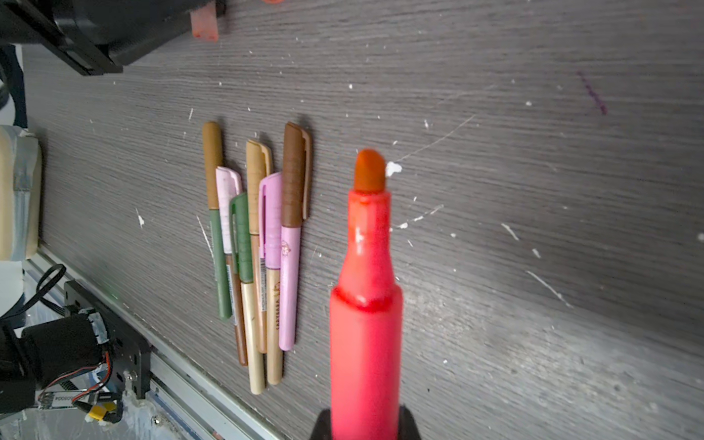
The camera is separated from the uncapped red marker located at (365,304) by 6.2 cm.
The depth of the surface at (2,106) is 50.3 cm.
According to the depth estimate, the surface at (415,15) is 16.4 cm from the camera.
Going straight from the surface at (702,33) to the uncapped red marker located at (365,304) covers 14.1 cm.
